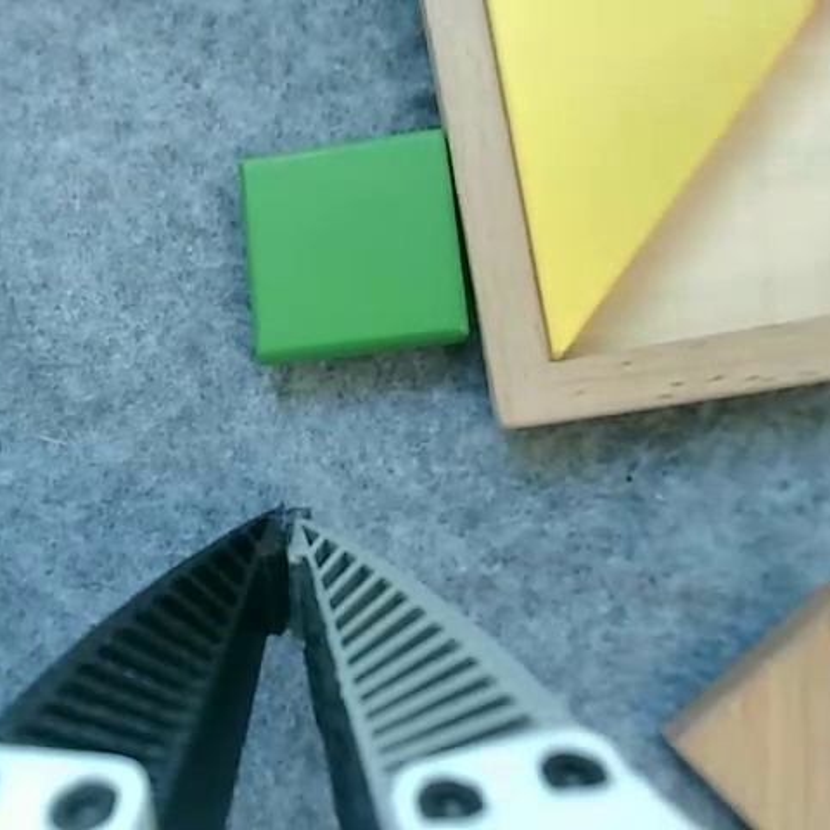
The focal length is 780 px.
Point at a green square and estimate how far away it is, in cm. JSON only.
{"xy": [355, 242], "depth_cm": 12.3}
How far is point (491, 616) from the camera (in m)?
0.125
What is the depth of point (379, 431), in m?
0.130
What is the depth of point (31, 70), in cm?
14.3
